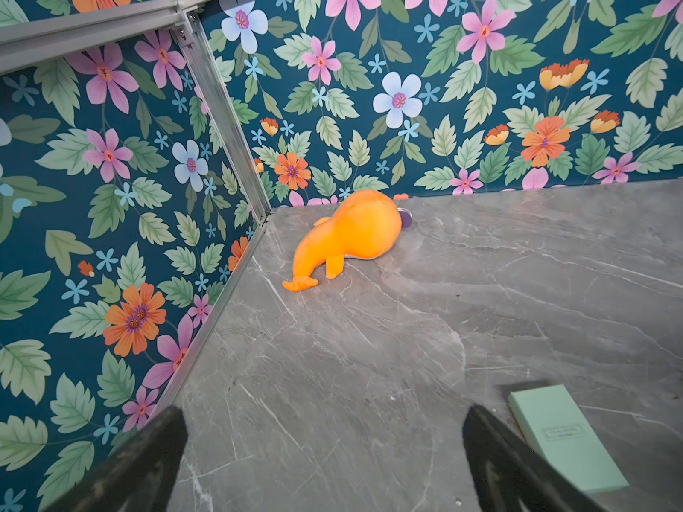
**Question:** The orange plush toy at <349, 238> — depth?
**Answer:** Approximately 47.6 centimeters.

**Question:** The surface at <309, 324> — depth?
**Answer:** Approximately 44.0 centimeters.

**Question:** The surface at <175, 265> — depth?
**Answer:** Approximately 49.3 centimeters.

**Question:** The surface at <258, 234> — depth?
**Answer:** Approximately 64.0 centimeters.

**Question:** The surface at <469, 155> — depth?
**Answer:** Approximately 57.0 centimeters.

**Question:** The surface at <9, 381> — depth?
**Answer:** Approximately 28.7 centimeters.

